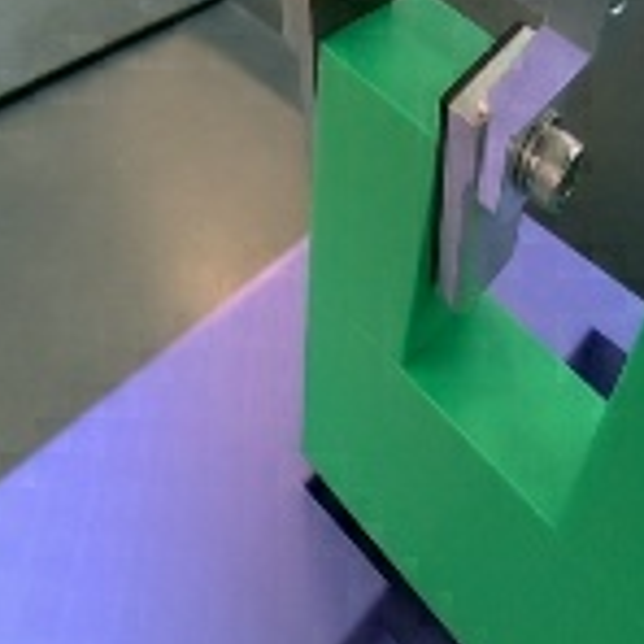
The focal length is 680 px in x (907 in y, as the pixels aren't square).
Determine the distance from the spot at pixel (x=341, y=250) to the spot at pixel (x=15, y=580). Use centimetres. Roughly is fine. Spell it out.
Eleven centimetres
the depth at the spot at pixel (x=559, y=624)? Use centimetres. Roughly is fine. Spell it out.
Fourteen centimetres
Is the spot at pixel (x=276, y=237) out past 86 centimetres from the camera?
No
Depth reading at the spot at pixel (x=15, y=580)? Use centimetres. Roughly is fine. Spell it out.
Nineteen centimetres
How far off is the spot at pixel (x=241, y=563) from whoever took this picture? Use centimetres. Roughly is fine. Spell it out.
Nineteen centimetres
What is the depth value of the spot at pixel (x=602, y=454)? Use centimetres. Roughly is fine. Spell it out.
Eleven centimetres
